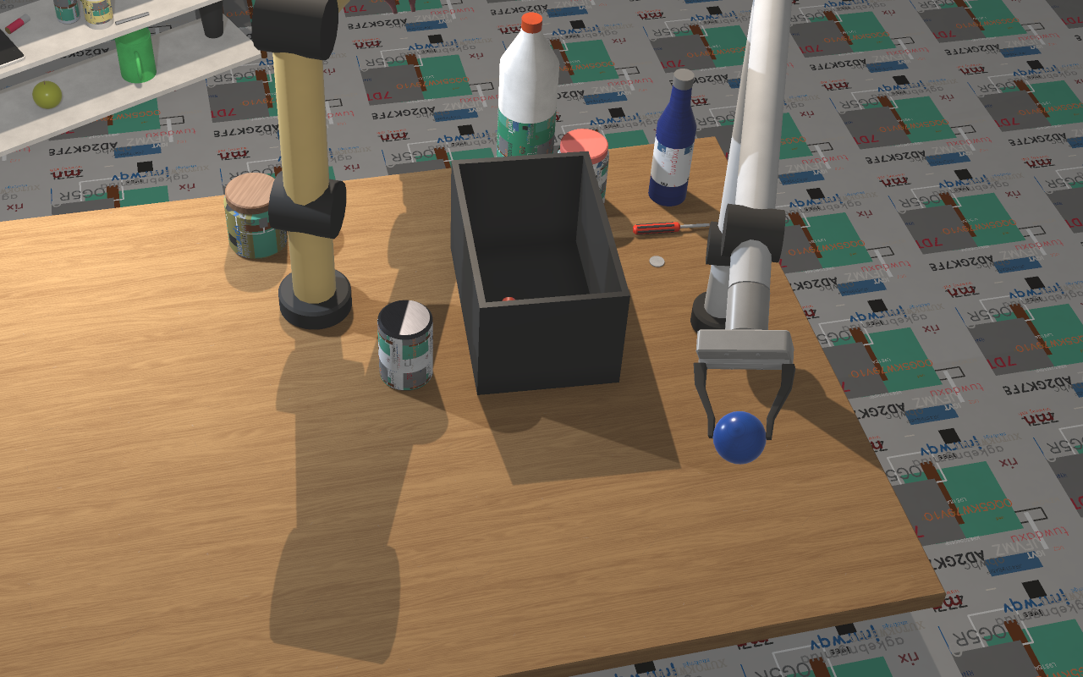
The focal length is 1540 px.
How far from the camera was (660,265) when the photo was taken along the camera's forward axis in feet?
7.588

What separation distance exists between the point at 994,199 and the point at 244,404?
7.283 ft

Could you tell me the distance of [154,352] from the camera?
7.029 ft

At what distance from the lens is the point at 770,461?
2060 millimetres

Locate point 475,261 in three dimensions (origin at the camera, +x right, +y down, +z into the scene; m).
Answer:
(-0.089, -0.103, 2.055)

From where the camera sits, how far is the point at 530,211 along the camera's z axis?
2281mm

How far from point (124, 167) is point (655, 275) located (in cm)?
176.0

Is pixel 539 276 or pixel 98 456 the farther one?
pixel 539 276

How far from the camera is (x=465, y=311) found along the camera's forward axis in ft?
7.136

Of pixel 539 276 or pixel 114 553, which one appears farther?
pixel 539 276

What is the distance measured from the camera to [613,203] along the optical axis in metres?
2.409

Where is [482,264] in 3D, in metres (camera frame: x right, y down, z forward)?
(-0.088, -0.110, 2.294)

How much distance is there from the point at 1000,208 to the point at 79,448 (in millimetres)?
2401

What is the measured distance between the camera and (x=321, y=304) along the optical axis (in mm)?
2175

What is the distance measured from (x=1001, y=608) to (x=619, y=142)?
1486mm

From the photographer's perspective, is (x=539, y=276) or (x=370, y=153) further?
(x=370, y=153)

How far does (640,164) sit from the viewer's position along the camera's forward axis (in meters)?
2.478
